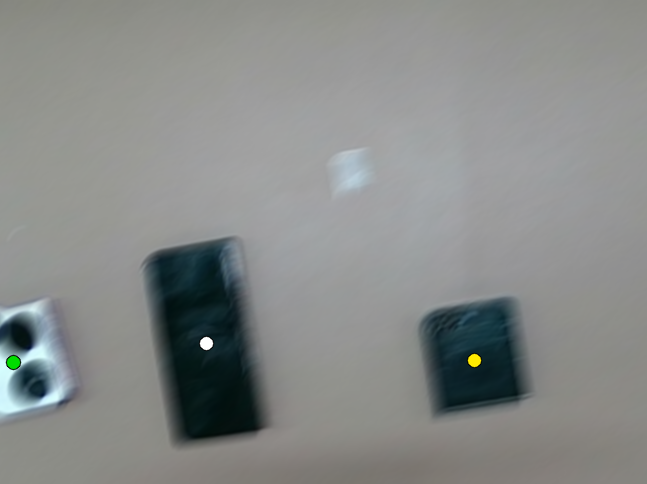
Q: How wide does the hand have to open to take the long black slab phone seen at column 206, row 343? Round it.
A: Approx. 0.07 m
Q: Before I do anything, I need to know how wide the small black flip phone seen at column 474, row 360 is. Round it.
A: Approx. 0.07 m
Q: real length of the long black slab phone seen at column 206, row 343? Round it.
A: Approx. 0.15 m
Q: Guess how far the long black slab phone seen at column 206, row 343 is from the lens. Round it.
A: Approx. 0.57 m
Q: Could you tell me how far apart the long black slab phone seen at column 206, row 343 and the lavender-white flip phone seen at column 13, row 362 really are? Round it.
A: Approx. 0.16 m
